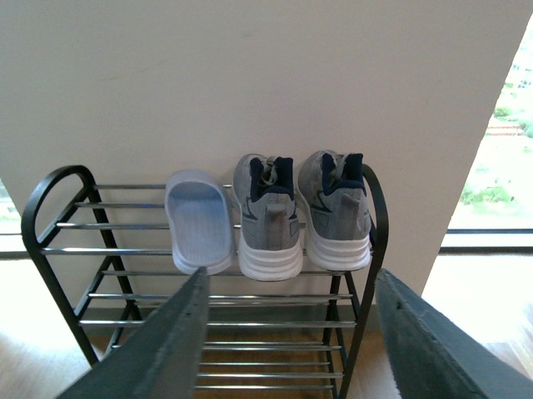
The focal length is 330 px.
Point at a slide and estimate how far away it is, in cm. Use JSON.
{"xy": [199, 221], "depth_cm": 48.6}
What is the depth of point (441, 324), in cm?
7.4
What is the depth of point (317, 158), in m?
0.475
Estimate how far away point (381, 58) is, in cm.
50.3
